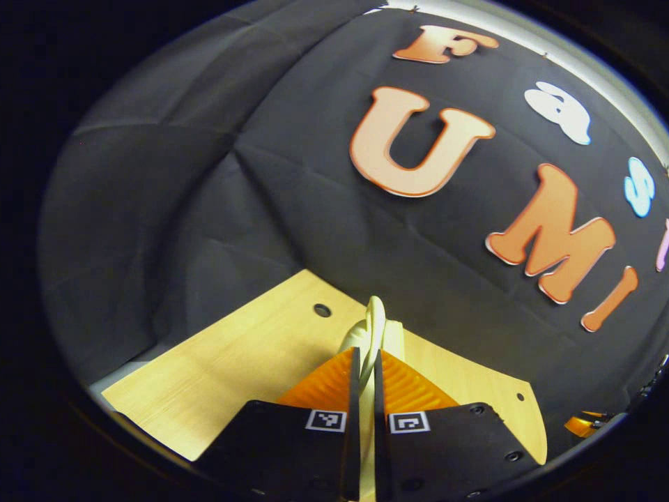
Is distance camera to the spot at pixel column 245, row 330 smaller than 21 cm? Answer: no
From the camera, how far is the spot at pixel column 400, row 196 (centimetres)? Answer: approximately 50.8 cm
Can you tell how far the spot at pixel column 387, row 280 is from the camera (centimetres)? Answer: approximately 60.4 cm
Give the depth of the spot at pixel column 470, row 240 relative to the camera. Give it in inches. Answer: approximately 18.4 in
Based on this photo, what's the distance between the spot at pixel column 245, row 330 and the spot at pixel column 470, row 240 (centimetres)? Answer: approximately 56.2 cm
